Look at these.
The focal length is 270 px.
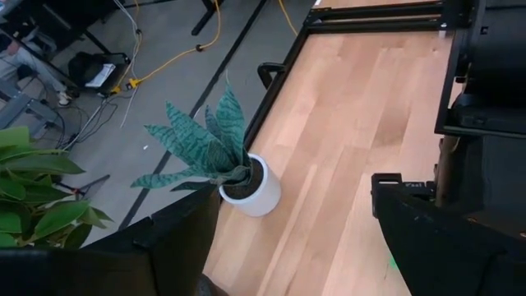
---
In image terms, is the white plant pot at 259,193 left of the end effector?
yes
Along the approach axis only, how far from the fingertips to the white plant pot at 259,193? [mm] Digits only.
289
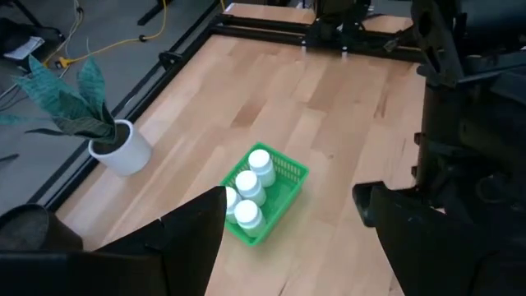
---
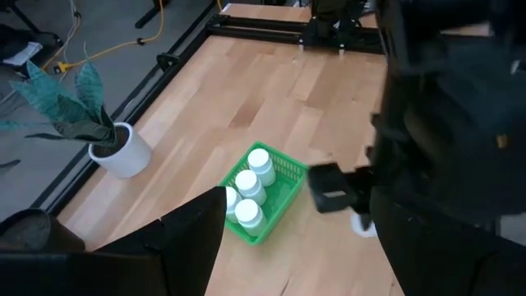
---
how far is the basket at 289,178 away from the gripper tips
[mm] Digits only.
381
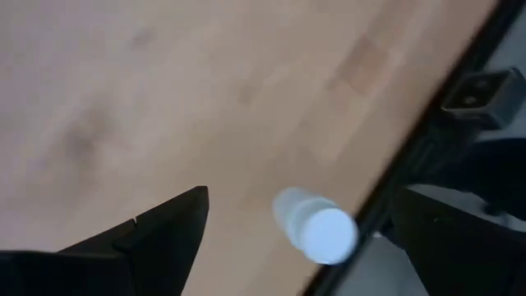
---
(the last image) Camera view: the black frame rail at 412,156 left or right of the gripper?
right
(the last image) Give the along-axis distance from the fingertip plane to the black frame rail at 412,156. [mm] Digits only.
139
